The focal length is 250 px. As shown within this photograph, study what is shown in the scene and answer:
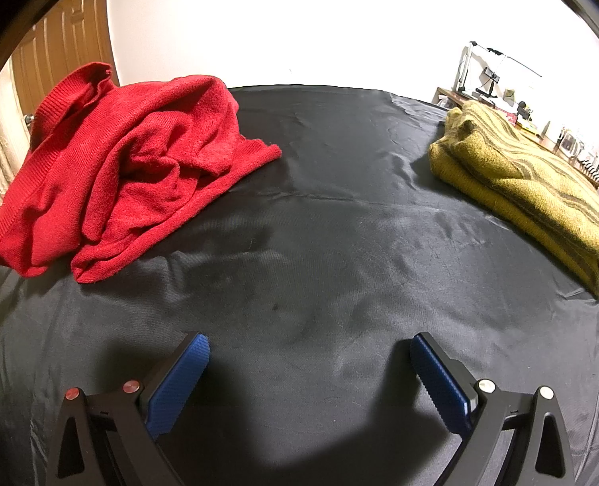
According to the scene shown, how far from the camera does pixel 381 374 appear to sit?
0.327 ft

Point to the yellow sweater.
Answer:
(529, 182)

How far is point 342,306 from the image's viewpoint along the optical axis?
12.3 centimetres

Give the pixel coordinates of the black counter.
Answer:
[345, 261]

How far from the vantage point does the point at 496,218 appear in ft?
0.539

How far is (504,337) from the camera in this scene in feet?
0.330

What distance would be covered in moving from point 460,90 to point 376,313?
1.782 metres

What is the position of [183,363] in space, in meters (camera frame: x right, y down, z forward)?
(-0.047, 0.047, 0.082)

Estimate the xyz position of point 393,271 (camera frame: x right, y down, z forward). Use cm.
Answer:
(5.5, 1.6, 13.6)

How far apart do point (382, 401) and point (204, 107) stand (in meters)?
0.231

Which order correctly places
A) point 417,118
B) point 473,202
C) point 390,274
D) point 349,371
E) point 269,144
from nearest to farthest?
point 349,371 → point 390,274 → point 473,202 → point 269,144 → point 417,118

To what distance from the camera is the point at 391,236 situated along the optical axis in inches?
6.01

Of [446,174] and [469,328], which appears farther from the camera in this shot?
[446,174]

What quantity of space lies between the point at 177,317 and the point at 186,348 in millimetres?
37

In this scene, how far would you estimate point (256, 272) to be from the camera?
0.450ft

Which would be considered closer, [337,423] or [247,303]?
[337,423]

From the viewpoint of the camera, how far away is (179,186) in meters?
0.165

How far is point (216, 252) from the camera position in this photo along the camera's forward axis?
0.482ft

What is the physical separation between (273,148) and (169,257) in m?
0.125
